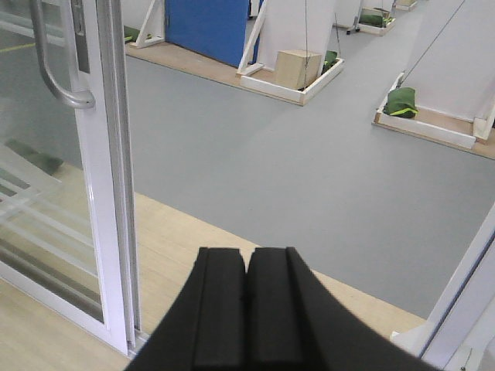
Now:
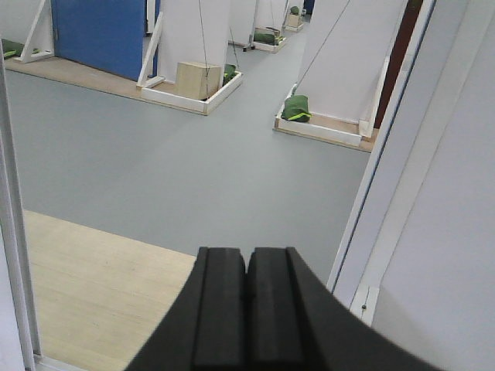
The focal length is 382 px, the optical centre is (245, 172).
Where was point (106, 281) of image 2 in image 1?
hidden
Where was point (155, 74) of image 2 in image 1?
[254, 61]
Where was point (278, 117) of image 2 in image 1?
[379, 112]
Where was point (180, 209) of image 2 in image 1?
[270, 204]
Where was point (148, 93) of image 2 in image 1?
[246, 81]
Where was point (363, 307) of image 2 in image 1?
[462, 368]
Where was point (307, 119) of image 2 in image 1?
[412, 115]
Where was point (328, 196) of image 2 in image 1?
[428, 205]
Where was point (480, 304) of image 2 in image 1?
out of view
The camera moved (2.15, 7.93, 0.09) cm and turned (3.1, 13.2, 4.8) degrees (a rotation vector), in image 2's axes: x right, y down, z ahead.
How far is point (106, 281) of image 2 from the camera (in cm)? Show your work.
Match in image 1: hidden, so can't triangulate
Depth by eye ≈ 125.2 cm
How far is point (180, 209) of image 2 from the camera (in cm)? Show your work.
Match in image 1: (270, 204)
Lens distortion: small
With the camera's turn undone = (270, 204) rotated by (-3.1, -13.2, -4.8) degrees = (185, 227)
Disparity in y = 227 − 209 = 18 px
Pixels from centre = 227 − 172 = 55 px
Depth = (focal length × move down − pixels from centre × move ahead) / disparity = (382 × 7.93 − 55 × 0.09) / 18 = (3029.26 − 4.95) / 18 = 3024.31 / 18 = 168.0 cm
